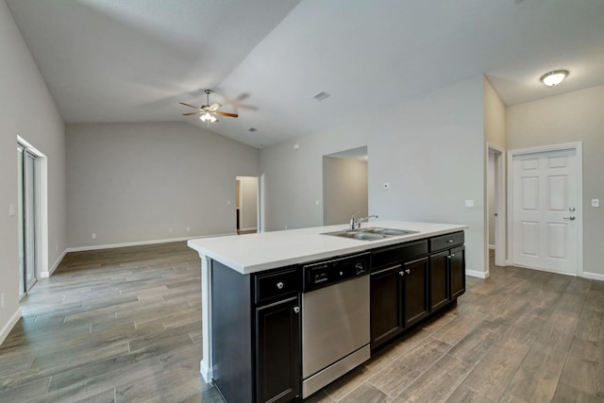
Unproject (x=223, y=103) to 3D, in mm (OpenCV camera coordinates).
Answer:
(-1789, -2228, 5992)

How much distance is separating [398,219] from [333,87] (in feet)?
8.93

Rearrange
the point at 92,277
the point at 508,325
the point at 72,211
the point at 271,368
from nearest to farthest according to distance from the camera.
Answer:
the point at 271,368 < the point at 508,325 < the point at 92,277 < the point at 72,211

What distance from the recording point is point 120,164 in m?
6.88

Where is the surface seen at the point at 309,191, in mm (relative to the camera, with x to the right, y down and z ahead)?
(195, -286, 7277)

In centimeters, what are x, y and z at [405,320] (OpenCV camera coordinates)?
(85, 98, 218)

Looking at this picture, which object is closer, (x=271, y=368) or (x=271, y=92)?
(x=271, y=368)

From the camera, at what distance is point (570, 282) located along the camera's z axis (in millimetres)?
3705

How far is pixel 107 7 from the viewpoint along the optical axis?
2.60 metres

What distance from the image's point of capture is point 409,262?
2.21m

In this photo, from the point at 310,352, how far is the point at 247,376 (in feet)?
1.24

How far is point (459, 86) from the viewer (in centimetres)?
406

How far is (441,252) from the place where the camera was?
2588 millimetres

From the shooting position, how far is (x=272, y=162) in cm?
866

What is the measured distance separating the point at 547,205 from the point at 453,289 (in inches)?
117

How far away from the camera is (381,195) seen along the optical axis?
528cm

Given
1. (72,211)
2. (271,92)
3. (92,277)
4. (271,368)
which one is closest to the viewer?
(271,368)

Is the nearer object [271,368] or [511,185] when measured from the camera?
[271,368]

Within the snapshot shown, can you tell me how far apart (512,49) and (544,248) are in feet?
10.5

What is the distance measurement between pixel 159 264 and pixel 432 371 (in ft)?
15.5

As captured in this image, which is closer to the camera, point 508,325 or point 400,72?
point 508,325

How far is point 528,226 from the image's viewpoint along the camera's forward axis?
14.8 feet

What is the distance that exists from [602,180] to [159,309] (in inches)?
240
